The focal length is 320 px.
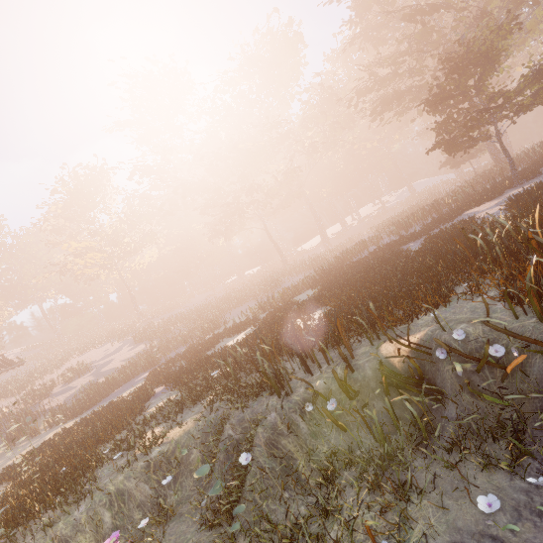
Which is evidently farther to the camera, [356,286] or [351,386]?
[356,286]

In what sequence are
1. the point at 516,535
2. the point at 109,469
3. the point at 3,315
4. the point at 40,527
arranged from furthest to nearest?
1. the point at 3,315
2. the point at 109,469
3. the point at 40,527
4. the point at 516,535

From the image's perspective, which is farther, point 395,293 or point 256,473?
point 395,293

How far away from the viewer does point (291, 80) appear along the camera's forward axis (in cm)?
5187

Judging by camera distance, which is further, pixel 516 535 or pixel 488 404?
pixel 488 404

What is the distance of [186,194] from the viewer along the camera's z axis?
50617mm

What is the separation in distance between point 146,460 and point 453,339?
7.64 m

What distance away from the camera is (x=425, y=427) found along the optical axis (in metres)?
5.40

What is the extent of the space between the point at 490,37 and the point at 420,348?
1931 cm

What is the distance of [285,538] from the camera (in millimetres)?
4899

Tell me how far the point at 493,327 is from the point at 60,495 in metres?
10.3

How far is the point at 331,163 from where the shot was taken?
7124cm

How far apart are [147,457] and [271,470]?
3.87m

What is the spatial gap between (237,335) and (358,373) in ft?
46.1

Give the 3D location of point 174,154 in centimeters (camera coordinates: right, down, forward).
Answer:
(-2041, -2471, 6713)

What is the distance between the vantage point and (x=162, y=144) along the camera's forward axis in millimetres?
58213

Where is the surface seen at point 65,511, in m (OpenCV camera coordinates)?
(-4.59, 5.37, 7.00)

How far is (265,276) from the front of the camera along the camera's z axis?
49271 millimetres

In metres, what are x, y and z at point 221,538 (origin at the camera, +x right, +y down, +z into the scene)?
(-0.89, 4.75, 5.58)

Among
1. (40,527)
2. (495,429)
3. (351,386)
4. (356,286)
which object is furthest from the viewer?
(356,286)

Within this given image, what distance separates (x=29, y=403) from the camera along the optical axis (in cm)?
3206

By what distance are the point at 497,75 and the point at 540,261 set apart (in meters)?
17.8

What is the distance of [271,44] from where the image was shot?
4940 centimetres
